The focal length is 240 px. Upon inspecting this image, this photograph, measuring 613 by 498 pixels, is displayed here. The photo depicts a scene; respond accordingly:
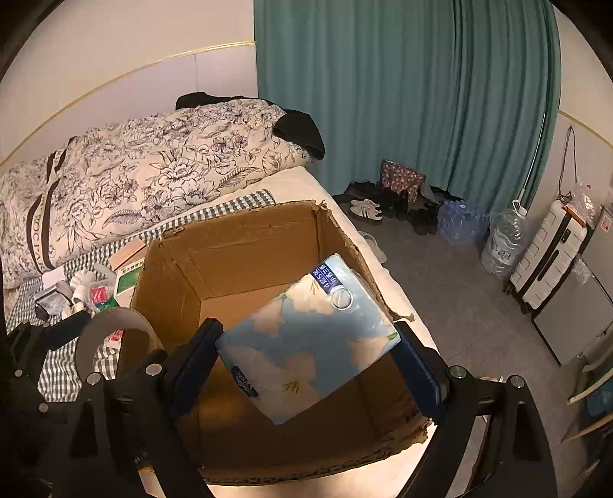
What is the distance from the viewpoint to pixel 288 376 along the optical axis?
0.295ft

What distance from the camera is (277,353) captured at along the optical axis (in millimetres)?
92

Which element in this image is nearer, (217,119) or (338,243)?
(338,243)

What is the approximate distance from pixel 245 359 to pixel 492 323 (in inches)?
52.67

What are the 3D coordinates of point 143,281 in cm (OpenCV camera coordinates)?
(-17.9, 2.6, 21.4)

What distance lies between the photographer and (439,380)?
0.065 meters

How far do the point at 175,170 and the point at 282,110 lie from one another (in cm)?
49.3

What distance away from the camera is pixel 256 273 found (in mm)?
343

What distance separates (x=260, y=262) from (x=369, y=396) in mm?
225

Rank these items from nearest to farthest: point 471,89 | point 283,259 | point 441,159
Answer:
1. point 283,259
2. point 471,89
3. point 441,159

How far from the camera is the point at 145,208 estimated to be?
1.735 ft

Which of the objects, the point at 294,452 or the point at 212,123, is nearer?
the point at 294,452

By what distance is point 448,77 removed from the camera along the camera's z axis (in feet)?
3.919

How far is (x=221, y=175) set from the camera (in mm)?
611

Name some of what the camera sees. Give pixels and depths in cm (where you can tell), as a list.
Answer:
- open cardboard box [249, 238]: 29.8 cm
- white suitcase [548, 261]
- teal curtain [402, 96]: 130.1 cm
- clear tape roll [111, 326]
- blue flowered tissue pack [307, 341]: 9.2 cm

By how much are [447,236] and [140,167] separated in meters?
1.645

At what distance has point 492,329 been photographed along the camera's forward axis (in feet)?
2.951

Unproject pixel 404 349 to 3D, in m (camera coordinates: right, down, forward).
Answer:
(0.042, 0.039, 0.090)
